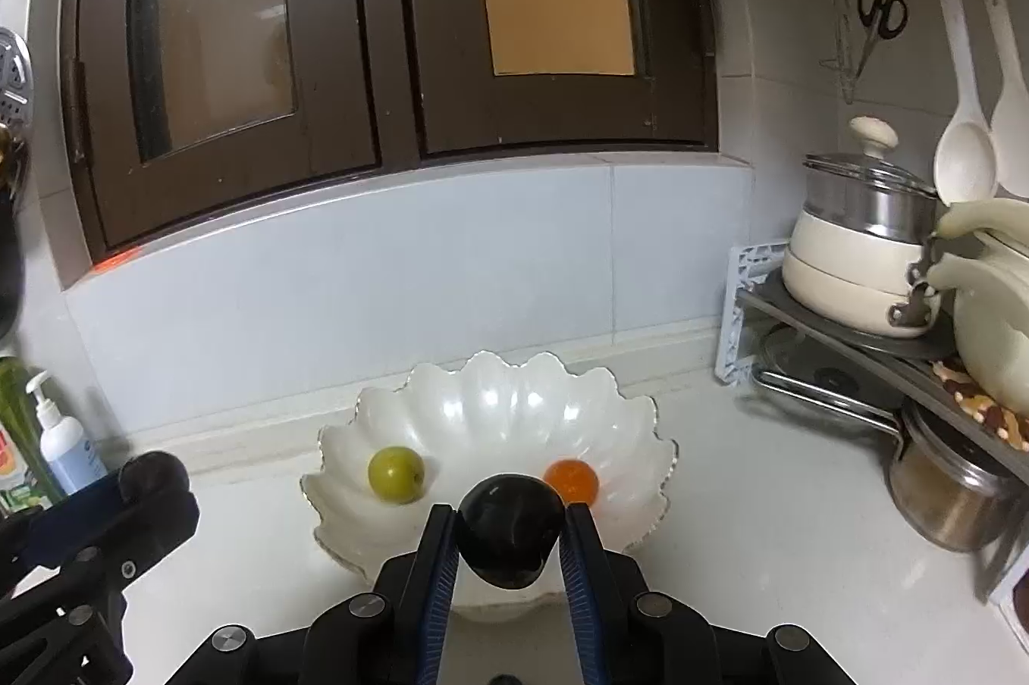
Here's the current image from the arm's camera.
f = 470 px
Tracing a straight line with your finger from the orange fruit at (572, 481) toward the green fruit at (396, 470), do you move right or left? Left.
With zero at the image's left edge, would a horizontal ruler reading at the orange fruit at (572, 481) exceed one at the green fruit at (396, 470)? Yes.
